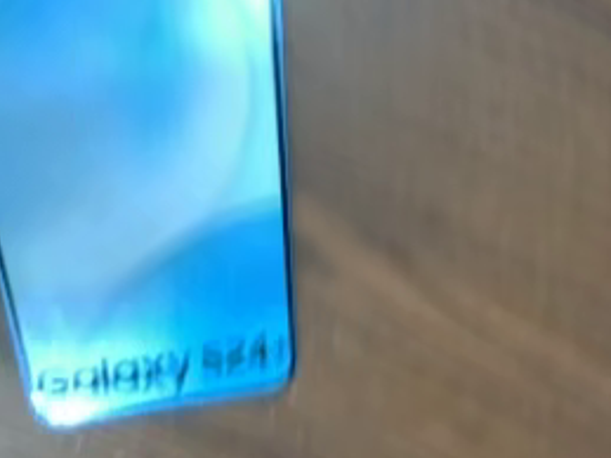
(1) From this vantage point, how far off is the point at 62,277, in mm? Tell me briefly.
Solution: From the viewpoint of this photo, the point at 62,277 is 190 millimetres away.
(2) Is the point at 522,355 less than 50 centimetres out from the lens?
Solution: yes
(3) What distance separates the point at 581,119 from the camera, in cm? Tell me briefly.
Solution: The distance from the camera to the point at 581,119 is 22.6 centimetres.
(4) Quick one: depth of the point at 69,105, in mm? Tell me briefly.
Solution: The estimated depth of the point at 69,105 from the camera is 176 millimetres.
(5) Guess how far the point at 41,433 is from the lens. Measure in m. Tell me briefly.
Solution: Along the camera's viewing axis, the point at 41,433 is 0.215 metres out.
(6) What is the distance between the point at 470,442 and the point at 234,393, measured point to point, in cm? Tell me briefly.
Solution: Going straight from the point at 470,442 to the point at 234,393 covers 8.9 centimetres.
